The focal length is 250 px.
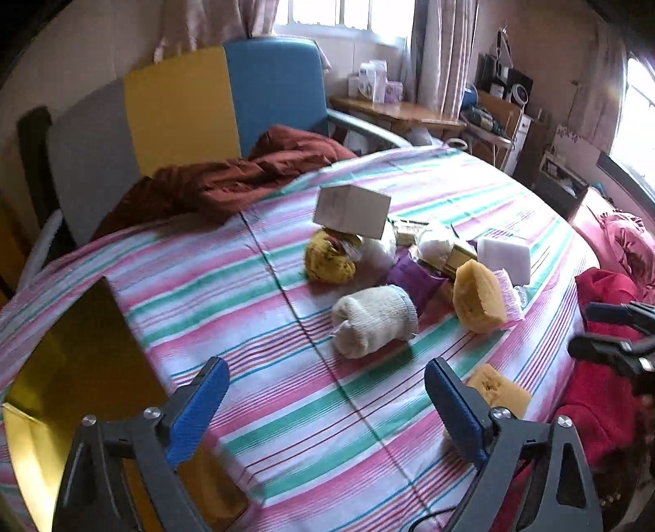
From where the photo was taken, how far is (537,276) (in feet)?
0.997

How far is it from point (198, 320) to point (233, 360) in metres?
0.064

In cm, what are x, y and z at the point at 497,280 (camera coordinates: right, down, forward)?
(18.1, 1.2, 22.7)

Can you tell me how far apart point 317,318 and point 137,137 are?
2.890ft

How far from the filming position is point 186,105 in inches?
25.16

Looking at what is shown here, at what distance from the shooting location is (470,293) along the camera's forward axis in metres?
0.203

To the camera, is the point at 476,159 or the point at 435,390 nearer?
the point at 435,390

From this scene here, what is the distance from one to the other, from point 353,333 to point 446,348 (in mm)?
106

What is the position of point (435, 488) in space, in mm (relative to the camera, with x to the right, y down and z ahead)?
(86, 171, 127)

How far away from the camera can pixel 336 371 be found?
0.672 feet

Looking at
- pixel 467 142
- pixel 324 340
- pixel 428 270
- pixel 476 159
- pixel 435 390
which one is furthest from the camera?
pixel 467 142

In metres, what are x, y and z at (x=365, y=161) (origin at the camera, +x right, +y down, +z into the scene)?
(0.078, -0.219, 0.496)

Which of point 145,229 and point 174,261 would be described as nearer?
point 174,261

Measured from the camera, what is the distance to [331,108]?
1158mm

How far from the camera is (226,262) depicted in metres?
0.294

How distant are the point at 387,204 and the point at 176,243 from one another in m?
0.286

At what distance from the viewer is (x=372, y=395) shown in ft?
0.621

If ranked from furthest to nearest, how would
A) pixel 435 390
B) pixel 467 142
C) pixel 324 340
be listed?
1. pixel 467 142
2. pixel 324 340
3. pixel 435 390

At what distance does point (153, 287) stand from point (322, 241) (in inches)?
8.60

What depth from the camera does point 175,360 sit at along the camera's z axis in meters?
0.201

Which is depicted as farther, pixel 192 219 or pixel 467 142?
pixel 467 142

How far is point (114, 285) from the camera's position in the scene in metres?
0.262

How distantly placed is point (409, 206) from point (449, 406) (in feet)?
1.232
